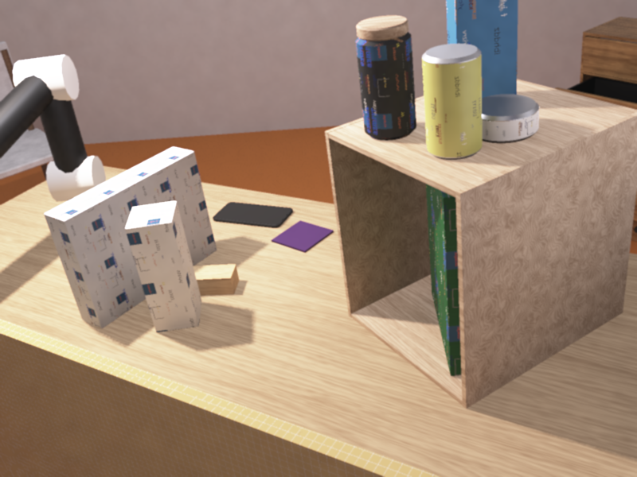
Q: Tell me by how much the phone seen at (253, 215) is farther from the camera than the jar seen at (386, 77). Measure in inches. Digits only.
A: 22.9
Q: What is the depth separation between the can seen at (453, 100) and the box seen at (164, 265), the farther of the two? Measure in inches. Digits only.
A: 11.4
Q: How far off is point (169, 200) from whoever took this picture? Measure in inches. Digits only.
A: 48.5
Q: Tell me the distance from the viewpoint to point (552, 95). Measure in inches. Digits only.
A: 38.4
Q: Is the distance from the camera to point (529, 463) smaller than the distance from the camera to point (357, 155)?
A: yep
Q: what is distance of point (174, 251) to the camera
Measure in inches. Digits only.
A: 42.3
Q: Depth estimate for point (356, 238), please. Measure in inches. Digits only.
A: 41.7
